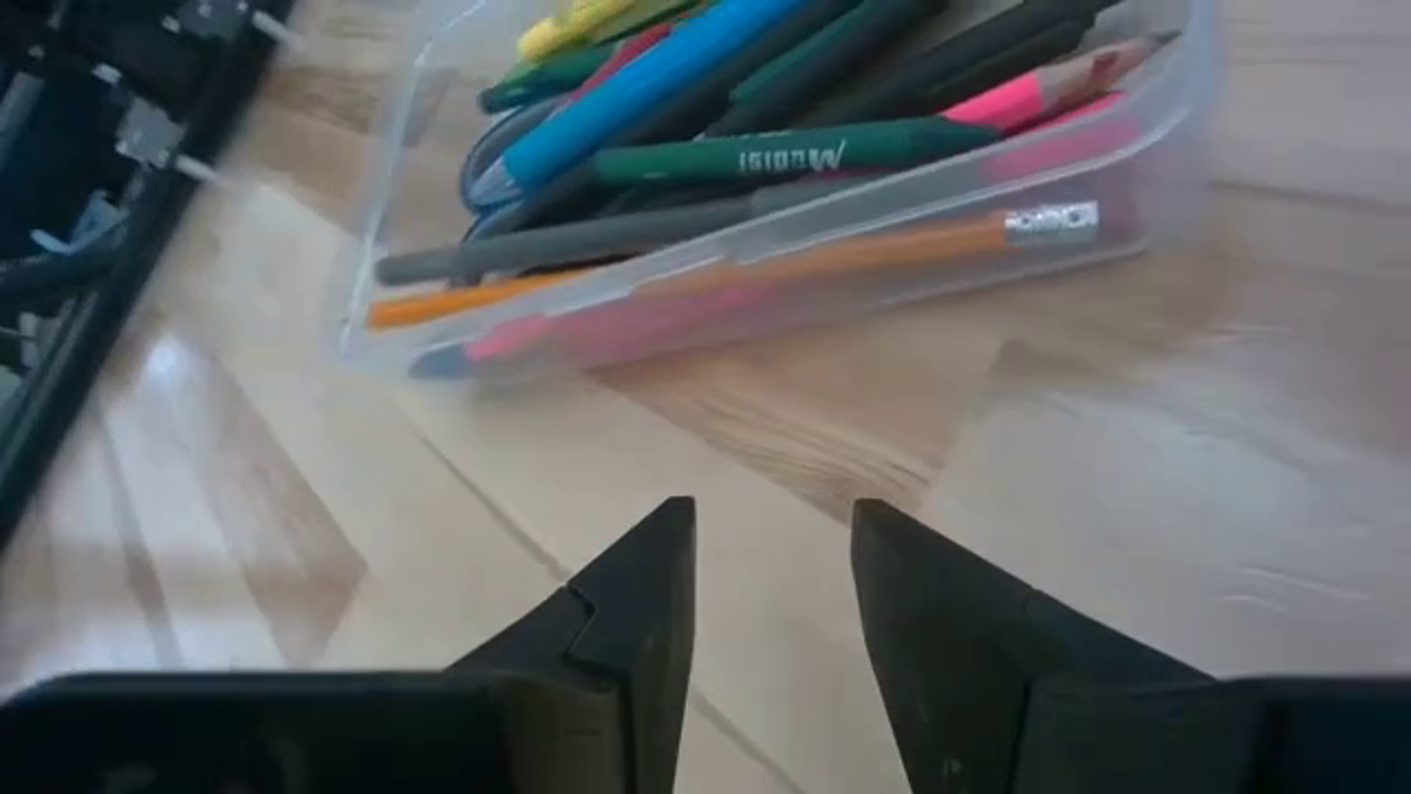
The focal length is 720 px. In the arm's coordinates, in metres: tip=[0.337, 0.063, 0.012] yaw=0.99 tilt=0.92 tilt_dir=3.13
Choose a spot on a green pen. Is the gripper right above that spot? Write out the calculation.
Green pen: at (878, 144)
Going straight down, the gripper lands at: (861, 553)
Error right in the image ≈ 0.017 m
Error up in the image ≈ 0.073 m
Image right, in the arm's axes = (cos(yaw), sin(yaw)) = (cos(0.99), sin(0.99)) = (0.549, 0.836)
Image up, in the arm's axes = (-sin(yaw), cos(yaw)) = (-0.836, 0.549)
Move = error right × image right + error up × image up = 0.017 × (0.549, 0.836) + 0.073 × (-0.836, 0.549) = (-0.052, 0.054) m
Target = tip + move = (0.337, 0.063) + (-0.052, 0.054) = (0.285, 0.117) m
Length of the move = √((-0.052)² + 0.054²) = 0.075 m
Lined up (within 0.02 m)? 0.075 ≥ 0.02, so no
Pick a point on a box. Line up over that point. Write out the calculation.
Box: at (1118, 157)
Going straight down, the gripper lands at: (861, 553)
Error right in the image ≈ 0.055 m
Error up in the image ≈ 0.061 m
Image right, in the arm's axes = (cos(yaw), sin(yaw)) = (cos(0.99), sin(0.99)) = (0.549, 0.836)
Image up, in the arm's axes = (-sin(yaw), cos(yaw)) = (-0.836, 0.549)
Move = error right × image right + error up × image up = 0.055 × (0.549, 0.836) + 0.061 × (-0.836, 0.549) = (-0.021, 0.079) m
Target = tip + move = (0.337, 0.063) + (-0.021, 0.079) = (0.316, 0.142) m
Length of the move = √((-0.021)² + 0.079²) = 0.082 m
Lined up to begin with (within 0.02 m)? 0.082 ≥ 0.02, so no
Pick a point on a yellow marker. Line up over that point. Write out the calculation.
Yellow marker: at (545, 43)
Going straight down, the gripper lands at: (861, 553)
Error right in the image ≈ -0.077 m
Error up in the image ≈ 0.154 m
Image right, in the arm's axes = (cos(yaw), sin(yaw)) = (cos(0.99), sin(0.99)) = (0.549, 0.836)
Image up, in the arm's axes = (-sin(yaw), cos(yaw)) = (-0.836, 0.549)
Move = error right × image right + error up × image up = -0.077 × (0.549, 0.836) + 0.154 × (-0.836, 0.549) = (-0.171, 0.020) m
Target = tip + move = (0.337, 0.063) + (-0.171, 0.020) = (0.166, 0.083) m
Length of the move = √((-0.171)² + 0.020²) = 0.172 m
Lined up to begin with (within 0.02 m)? 0.172 ≥ 0.02, so no
